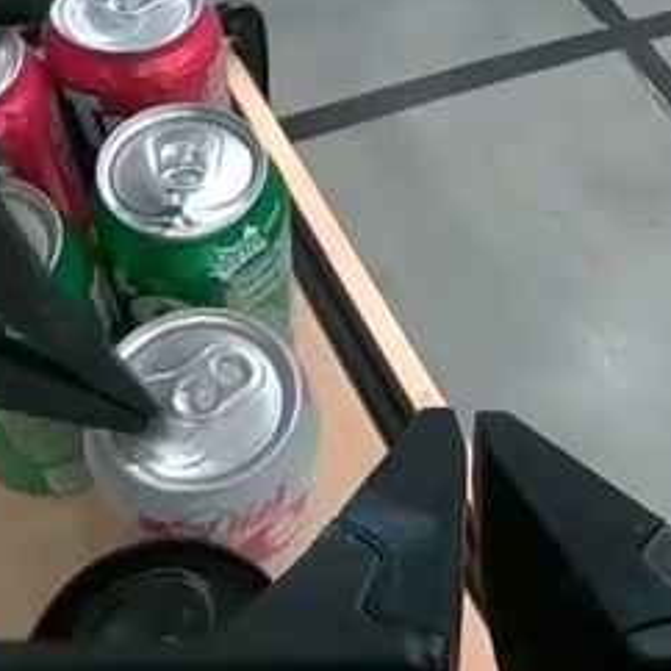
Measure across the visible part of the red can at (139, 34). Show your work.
Physical size ≈ 6.1 cm
Endpoints: (45, 41), (219, 29)
Size in the image = √((219 − 45)² + (41 − 29)²) = 174 px
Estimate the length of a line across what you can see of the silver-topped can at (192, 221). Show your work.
Physical size ≈ 5.8 cm
Endpoints: (95, 221), (286, 221)
Size in the image = 286 − 95 = 191 px
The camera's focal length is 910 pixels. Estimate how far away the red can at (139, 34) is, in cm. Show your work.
Depth = focal length × physical size ÷ size in the image = 910 × 6.1 ÷ 174 = 31.9 cm
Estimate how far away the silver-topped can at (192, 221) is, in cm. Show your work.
Depth = focal length × physical size ÷ size in the image = 910 × 5.8 ÷ 191 = 27.6 cm
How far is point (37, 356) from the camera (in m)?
0.219
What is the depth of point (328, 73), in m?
1.885
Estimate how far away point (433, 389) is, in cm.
53.9
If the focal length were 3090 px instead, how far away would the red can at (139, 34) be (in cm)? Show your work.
Depth = focal length × physical size ÷ size in the image = 3090 × 6.1 ÷ 174 = 108.3 cm
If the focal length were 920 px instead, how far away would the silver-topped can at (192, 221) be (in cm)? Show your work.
Depth = focal length × physical size ÷ size in the image = 920 × 5.8 ÷ 191 = 27.9 cm
